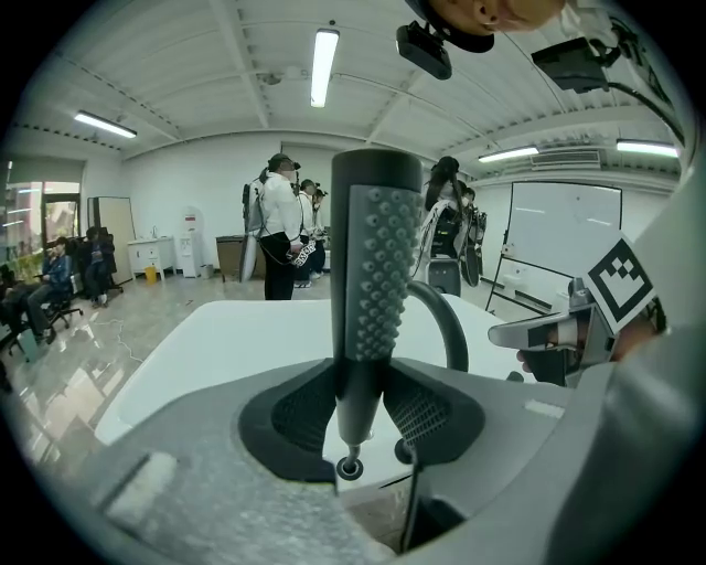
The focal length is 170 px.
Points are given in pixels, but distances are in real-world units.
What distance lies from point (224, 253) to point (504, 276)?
16.290 feet

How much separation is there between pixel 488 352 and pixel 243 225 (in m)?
3.573

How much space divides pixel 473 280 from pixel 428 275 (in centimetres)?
71.0

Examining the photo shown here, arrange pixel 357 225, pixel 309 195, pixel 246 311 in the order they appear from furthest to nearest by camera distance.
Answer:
pixel 309 195, pixel 246 311, pixel 357 225

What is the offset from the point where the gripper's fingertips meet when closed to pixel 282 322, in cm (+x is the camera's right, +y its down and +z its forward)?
(-33.8, 14.1, 58.9)

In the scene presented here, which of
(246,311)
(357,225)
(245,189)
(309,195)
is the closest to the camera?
(357,225)

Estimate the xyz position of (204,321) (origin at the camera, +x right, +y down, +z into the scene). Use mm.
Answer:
(-650, 181, 556)

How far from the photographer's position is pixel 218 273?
2.680 metres

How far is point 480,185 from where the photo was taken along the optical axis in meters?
3.471

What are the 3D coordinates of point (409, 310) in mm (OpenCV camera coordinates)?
(298, 175, 901)

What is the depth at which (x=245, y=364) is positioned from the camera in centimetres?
50.8

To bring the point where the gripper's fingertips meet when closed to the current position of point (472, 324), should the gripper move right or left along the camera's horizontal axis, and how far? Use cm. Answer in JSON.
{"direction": "right", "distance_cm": 54.8}

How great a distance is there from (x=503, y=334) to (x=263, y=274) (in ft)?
9.564

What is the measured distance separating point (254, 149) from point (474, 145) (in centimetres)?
394.8

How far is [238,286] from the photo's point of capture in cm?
223.1

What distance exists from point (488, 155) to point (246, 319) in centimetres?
404.4

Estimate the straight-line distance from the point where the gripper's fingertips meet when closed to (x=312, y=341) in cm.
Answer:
59.4

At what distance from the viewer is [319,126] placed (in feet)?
7.515

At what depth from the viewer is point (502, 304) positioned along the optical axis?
233.9 centimetres

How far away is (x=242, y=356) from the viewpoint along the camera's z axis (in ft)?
1.723

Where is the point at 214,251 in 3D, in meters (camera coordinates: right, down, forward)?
(-2.672, -0.536, 2.561)

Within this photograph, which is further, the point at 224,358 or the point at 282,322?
the point at 282,322

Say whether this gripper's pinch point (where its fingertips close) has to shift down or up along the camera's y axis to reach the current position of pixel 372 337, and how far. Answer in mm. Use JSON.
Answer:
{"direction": "up", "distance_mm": 28}

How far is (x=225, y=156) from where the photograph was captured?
6.956ft

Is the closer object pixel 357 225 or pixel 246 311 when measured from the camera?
pixel 357 225

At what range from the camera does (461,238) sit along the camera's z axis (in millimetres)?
1100

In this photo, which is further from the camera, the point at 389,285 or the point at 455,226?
the point at 455,226
